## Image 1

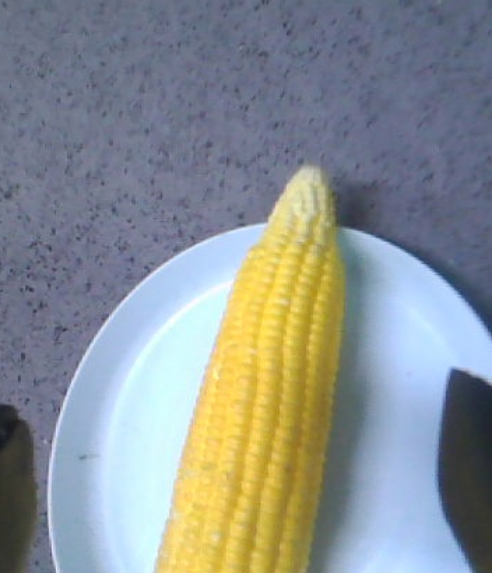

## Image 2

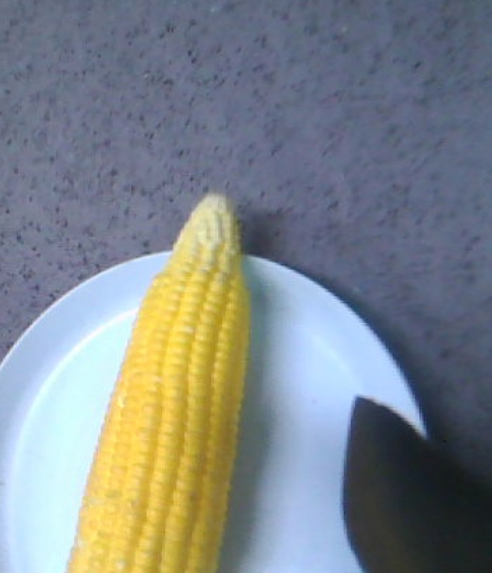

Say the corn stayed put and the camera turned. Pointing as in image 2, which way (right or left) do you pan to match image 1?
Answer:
Left
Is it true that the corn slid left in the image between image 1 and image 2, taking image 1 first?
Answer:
Yes
